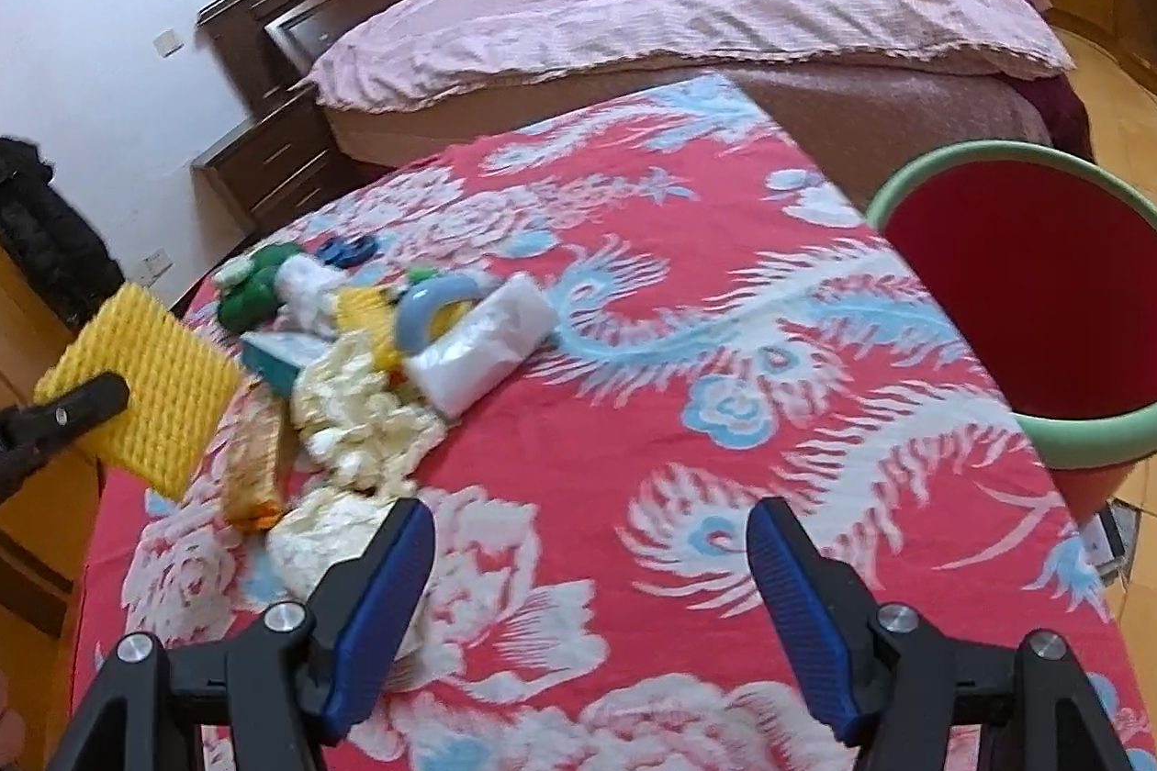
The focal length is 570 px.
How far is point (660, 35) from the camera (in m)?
0.807
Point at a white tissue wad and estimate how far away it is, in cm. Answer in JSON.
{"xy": [481, 351], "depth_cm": 24.6}
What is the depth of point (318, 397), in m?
0.219
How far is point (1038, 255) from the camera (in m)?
0.317
